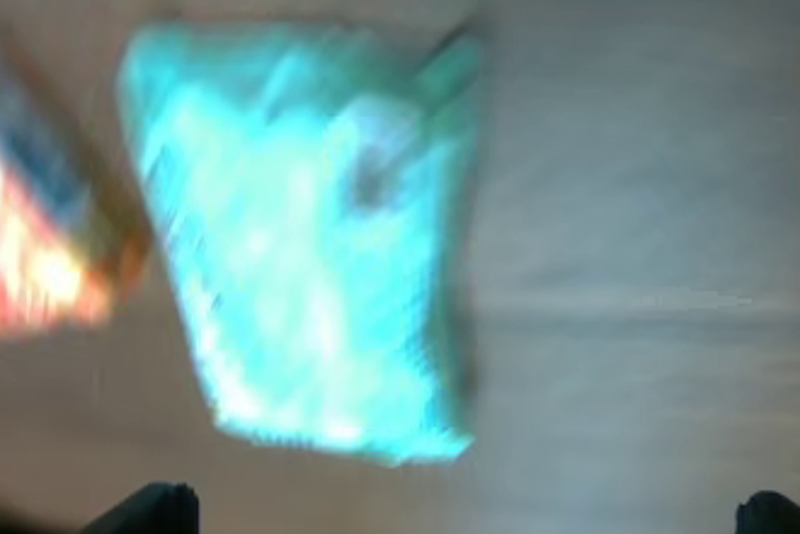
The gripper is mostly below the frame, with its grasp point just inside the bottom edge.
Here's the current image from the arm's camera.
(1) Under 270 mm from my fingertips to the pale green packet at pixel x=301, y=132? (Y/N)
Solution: Y.
